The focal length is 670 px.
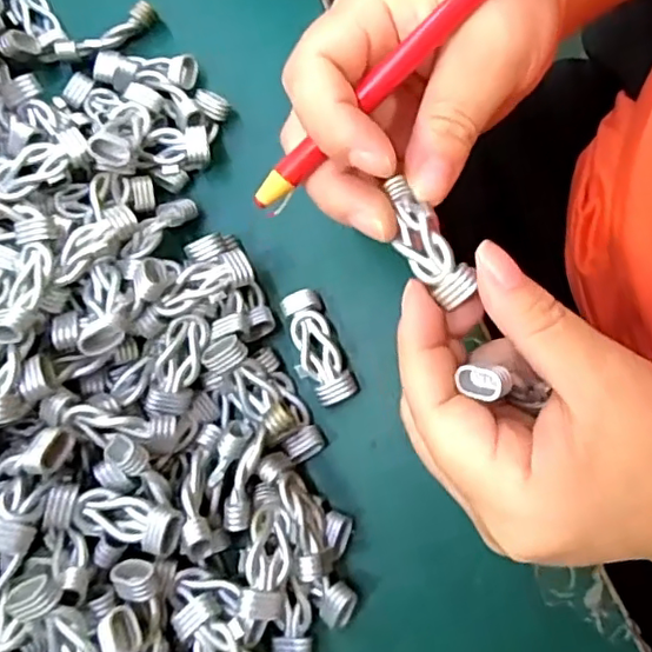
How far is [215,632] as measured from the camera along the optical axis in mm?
250

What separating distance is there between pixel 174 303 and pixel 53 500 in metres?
0.075

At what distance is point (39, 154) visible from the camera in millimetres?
269

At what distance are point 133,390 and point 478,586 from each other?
0.489 feet

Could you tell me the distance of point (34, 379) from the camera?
0.818 ft

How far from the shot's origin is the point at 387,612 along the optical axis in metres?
0.268

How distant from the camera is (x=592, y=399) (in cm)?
18.5

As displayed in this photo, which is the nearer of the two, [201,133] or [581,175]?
[201,133]

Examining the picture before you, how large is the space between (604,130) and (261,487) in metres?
0.249

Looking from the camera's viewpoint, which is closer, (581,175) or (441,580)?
(441,580)

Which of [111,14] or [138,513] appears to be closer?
[138,513]

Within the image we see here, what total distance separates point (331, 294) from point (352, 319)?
0.014 metres

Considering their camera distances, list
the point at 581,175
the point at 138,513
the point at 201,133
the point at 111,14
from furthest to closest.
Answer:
1. the point at 581,175
2. the point at 111,14
3. the point at 201,133
4. the point at 138,513

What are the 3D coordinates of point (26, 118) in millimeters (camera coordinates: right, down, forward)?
(-115, -84, 277)

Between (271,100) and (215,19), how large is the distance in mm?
49

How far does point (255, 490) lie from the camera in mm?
261

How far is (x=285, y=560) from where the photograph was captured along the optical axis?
25.2cm

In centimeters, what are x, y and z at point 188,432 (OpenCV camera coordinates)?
(-4.9, 3.8, 27.4)

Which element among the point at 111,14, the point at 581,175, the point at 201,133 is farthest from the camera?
the point at 581,175

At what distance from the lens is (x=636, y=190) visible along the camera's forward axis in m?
0.273

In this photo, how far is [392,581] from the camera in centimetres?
26.9

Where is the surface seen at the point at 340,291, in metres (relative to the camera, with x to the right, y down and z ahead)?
(0.008, -0.016, 0.281)

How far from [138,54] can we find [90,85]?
2.5cm
